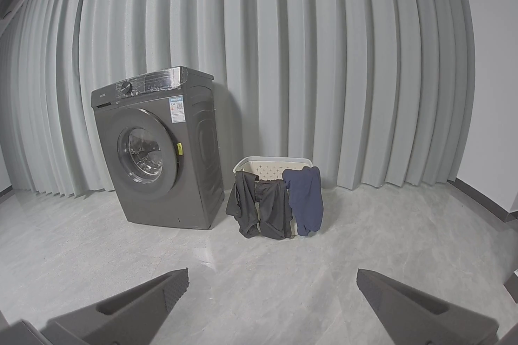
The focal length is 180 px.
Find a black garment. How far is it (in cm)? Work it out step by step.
Pixel: (271, 195)
Opposite edges: (227, 203), (289, 207)
Size in pixels = √((289 - 227)² + (207 - 203)²) = 62 px
Actual size ≈ 29.8 cm
Distance from the camera = focal length × actual size / size in pixels = 180 × 29.8 / 62 = 86.5 cm
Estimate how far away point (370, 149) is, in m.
1.289
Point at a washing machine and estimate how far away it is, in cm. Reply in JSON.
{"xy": [157, 126], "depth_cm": 70.6}
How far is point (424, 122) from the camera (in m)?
1.140
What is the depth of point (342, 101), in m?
1.117
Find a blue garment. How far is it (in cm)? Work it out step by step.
Pixel: (304, 184)
Opposite edges: (289, 203), (322, 199)
Size in pixels = √((322 - 289)² + (203 - 199)²) = 33 px
Actual size ≈ 15.2 cm
Distance from the camera = focal length × actual size / size in pixels = 180 × 15.2 / 33 = 82.9 cm
